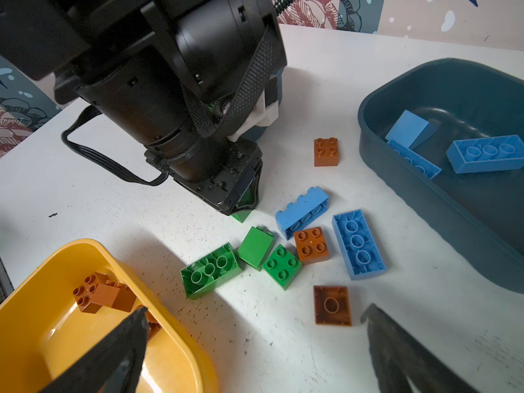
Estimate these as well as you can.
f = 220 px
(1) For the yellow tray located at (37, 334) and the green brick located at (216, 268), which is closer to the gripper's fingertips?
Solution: the green brick
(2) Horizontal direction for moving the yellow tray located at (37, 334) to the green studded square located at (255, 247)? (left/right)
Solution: right
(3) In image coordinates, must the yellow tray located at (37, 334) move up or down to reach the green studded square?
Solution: up
